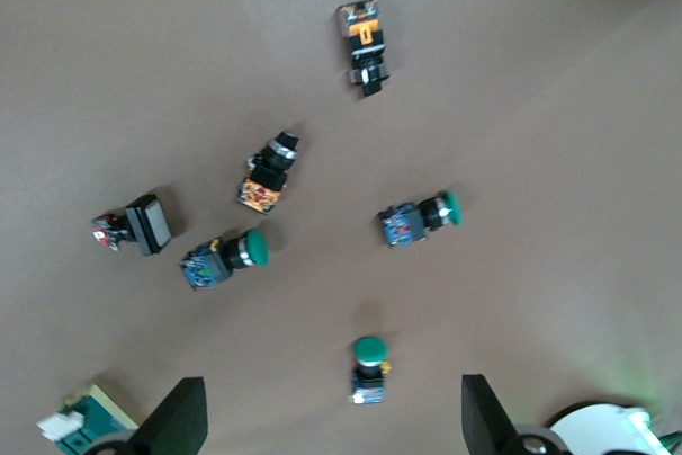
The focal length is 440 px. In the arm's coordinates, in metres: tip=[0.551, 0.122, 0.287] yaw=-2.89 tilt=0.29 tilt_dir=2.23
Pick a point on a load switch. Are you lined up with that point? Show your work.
Load switch: pixel (84, 425)
Spot straight below the gripper: (313, 178)
Gap right in the image: about -0.253 m
Gap up in the image: about -0.243 m
Image right, in the arm's axes = (cos(yaw), sin(yaw)) = (cos(-2.89), sin(-2.89)) = (-0.969, -0.249)
Image up, in the arm's axes = (-sin(yaw), cos(yaw)) = (0.249, -0.969)
Move = gap right * image right + gap up * image up = -0.253 * (-0.969, -0.249) + (-0.243) * (0.249, -0.969) = (0.185, 0.298) m
New position = tip + move = (0.551, 0.122) + (0.185, 0.298) = (0.736, 0.420) m
Distance to move = sqrt(0.185^2 + 0.298^2) = 0.351 m
Lined up (within 0.02 m)? 0.351 >= 0.02, so no
